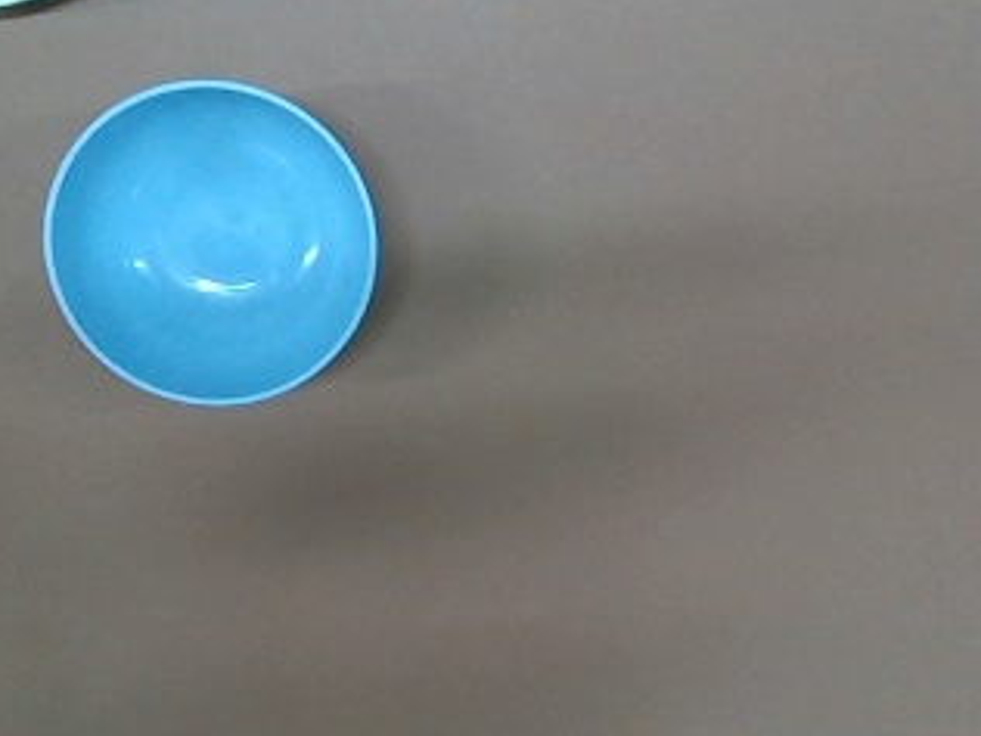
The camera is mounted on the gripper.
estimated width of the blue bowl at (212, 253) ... 133 mm
